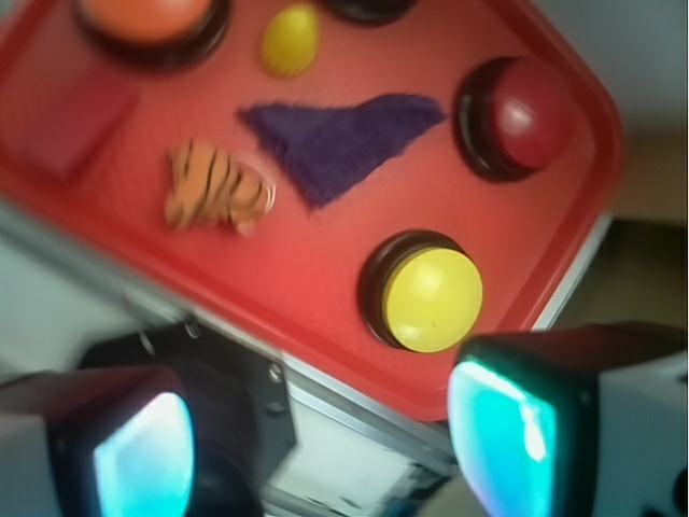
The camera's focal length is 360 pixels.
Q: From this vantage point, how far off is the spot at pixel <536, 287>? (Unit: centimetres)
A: In camera coordinates, the spot at pixel <536, 287> has a depth of 28.5 centimeters.
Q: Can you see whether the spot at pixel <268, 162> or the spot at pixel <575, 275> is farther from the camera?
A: Between the spot at pixel <268, 162> and the spot at pixel <575, 275>, the greater distance from the camera belongs to the spot at pixel <575, 275>.
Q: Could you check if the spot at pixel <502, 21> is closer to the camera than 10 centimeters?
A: No.
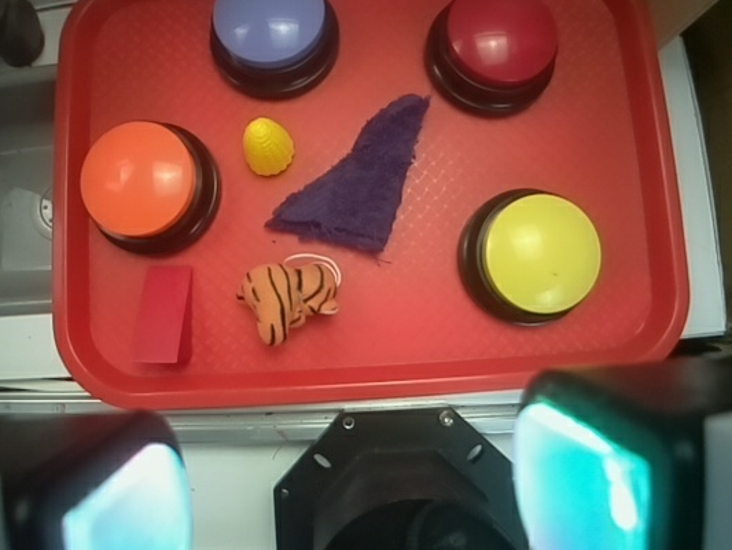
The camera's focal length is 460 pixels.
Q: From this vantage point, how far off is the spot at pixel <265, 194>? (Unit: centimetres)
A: In camera coordinates, the spot at pixel <265, 194> has a depth of 29.5 centimeters.
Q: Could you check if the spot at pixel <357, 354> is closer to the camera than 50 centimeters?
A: Yes.
